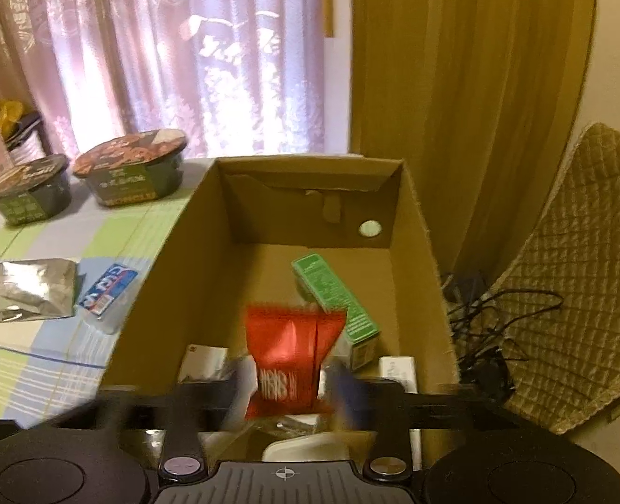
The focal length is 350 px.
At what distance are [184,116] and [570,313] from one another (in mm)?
1534

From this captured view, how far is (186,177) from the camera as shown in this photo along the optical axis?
596mm

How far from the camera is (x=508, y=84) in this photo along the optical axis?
536mm

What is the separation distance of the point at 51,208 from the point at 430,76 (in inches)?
28.45

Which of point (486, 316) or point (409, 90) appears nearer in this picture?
point (409, 90)

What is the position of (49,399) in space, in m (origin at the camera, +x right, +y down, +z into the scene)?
(-0.283, 0.156, 0.281)

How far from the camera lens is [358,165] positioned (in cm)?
36.6

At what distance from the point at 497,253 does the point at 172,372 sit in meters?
0.823

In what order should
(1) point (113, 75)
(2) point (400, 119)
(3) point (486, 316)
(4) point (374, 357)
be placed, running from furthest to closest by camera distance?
1. (1) point (113, 75)
2. (3) point (486, 316)
3. (2) point (400, 119)
4. (4) point (374, 357)

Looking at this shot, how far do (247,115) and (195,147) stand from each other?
0.290 m

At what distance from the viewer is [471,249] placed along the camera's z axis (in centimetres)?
81.5

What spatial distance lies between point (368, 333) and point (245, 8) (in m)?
1.337

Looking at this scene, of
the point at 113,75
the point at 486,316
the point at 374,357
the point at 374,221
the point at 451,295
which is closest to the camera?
the point at 374,357

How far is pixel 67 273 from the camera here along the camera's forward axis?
38.9 cm

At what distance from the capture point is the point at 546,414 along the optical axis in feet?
1.666

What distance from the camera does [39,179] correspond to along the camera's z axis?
474mm

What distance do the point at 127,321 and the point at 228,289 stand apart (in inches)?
7.44

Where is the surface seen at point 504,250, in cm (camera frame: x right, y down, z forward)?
(50.5, -1.3, 81.5)

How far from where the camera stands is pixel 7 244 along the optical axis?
18.81 inches

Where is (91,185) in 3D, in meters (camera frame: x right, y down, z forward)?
(-0.356, -0.116, 0.494)

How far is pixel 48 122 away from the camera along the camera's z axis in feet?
4.196

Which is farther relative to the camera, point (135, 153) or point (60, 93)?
point (60, 93)

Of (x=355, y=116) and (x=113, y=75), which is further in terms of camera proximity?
(x=113, y=75)
